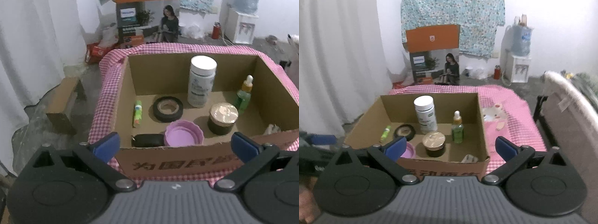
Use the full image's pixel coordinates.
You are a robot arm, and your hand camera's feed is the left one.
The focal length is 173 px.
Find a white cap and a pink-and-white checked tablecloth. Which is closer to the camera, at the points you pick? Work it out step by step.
White cap: at (203, 65), depth ≈ 34.4 cm
Pink-and-white checked tablecloth: at (105, 84), depth ≈ 43.7 cm
Depths: 34.4 < 43.7
Closer: white cap
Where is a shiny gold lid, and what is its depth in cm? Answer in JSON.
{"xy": [223, 118], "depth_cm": 33.7}
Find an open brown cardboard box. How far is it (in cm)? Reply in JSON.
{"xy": [280, 88], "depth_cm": 31.5}
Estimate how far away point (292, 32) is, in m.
1.840
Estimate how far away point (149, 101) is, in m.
0.412
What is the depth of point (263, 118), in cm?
37.7
